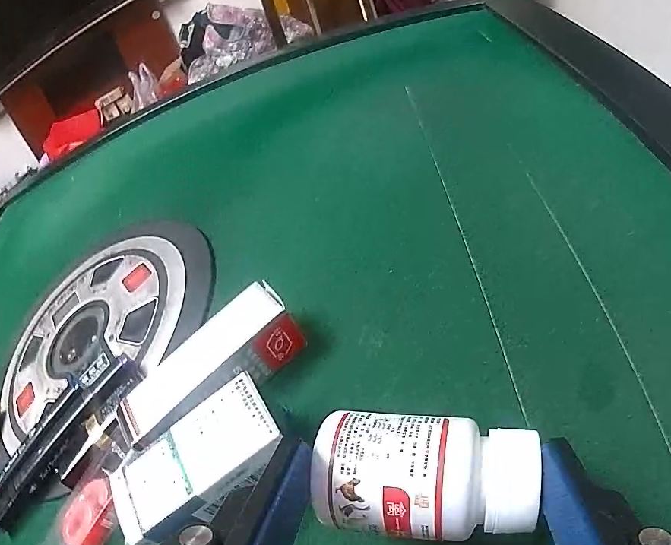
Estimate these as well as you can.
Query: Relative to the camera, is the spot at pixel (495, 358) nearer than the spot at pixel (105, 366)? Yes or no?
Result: Yes
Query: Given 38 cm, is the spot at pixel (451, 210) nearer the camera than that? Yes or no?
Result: Yes
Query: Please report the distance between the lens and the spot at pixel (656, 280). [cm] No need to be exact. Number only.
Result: 19
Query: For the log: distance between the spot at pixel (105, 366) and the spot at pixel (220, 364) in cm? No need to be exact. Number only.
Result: 13
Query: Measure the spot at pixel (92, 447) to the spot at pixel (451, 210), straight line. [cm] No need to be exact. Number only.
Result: 25
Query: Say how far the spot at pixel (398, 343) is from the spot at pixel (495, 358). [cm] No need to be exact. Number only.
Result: 5
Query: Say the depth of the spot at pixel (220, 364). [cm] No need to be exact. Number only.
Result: 21
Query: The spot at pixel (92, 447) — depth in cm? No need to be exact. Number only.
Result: 22
